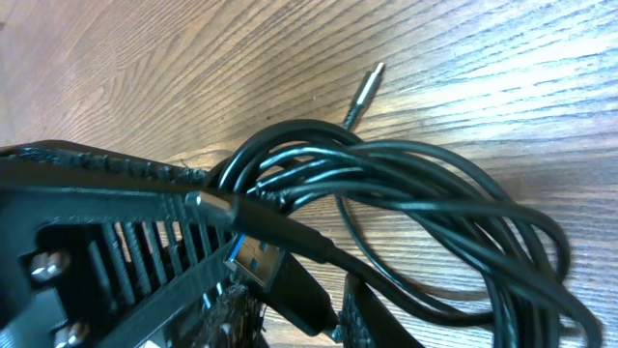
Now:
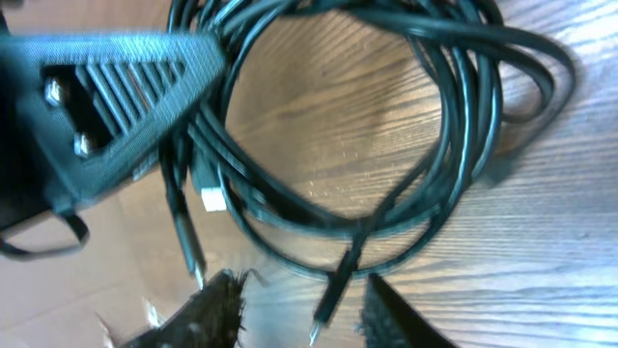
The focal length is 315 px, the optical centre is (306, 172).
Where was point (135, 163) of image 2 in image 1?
moved
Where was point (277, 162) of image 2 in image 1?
hidden
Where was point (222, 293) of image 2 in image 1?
on the gripper
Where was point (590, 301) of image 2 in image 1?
out of view
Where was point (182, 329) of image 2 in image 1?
on the gripper
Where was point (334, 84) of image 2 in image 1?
hidden
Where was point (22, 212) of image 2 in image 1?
moved
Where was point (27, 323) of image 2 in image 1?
out of view
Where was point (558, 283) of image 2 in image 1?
out of view
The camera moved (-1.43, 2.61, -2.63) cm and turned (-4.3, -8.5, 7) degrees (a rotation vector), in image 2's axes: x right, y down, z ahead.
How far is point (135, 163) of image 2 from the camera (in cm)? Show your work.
In image 1: it moved, so can't triangulate
Estimated depth ≈ 12.1 cm
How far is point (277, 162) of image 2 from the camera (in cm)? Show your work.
In image 1: hidden, so can't triangulate
Estimated depth ≈ 35.0 cm
